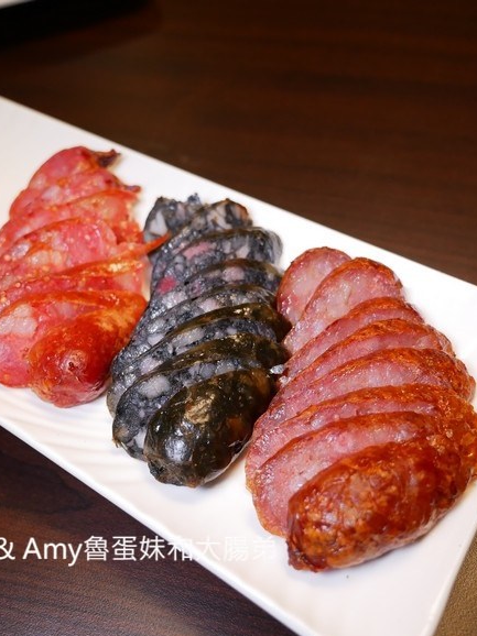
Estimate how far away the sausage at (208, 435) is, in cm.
19.3
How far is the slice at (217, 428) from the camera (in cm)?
19.3
